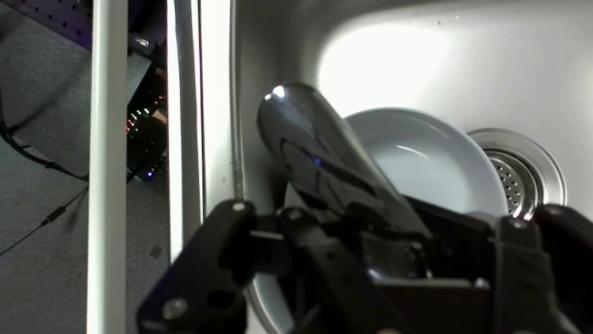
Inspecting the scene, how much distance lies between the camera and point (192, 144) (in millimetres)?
277

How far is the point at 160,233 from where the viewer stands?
134.0 cm

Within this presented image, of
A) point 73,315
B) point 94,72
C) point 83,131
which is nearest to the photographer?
point 94,72

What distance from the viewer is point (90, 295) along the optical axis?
0.208 meters

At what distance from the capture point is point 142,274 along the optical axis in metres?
1.353

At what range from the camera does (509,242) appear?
0.107 m

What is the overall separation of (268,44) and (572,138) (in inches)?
11.86

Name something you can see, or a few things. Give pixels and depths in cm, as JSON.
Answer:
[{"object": "pale plate", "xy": [414, 153], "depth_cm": 38.0}, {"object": "drain", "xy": [512, 175], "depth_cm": 38.8}, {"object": "white rail", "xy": [108, 180], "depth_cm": 21.9}, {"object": "tap nozzle", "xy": [315, 133], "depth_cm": 14.4}, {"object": "steel sink", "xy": [472, 11], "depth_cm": 39.6}]

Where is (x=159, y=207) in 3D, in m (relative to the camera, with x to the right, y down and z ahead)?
(-0.477, 0.140, 1.324)

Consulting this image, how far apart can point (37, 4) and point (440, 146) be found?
53.3cm

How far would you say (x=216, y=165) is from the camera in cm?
27.1

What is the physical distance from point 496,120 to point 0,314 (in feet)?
5.577

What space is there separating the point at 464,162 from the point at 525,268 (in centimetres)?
27.2

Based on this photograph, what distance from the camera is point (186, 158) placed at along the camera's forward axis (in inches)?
10.91

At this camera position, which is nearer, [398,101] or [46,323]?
[398,101]

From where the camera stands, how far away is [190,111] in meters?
0.280

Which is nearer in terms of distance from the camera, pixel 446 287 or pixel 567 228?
pixel 446 287

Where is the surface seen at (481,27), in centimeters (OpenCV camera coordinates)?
(18.6, -14.1, 39.4)
